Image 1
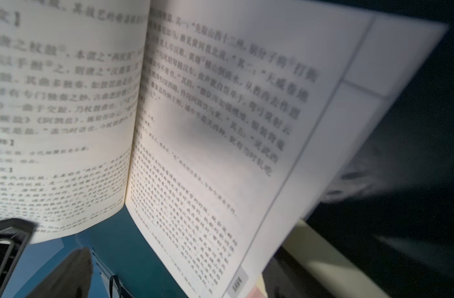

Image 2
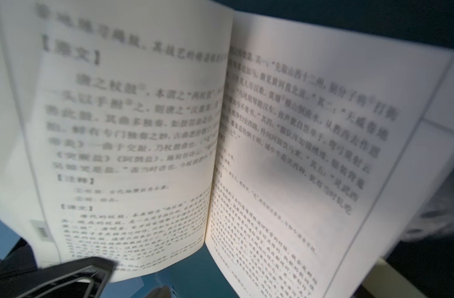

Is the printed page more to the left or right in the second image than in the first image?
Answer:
right
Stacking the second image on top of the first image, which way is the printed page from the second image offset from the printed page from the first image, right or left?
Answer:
right
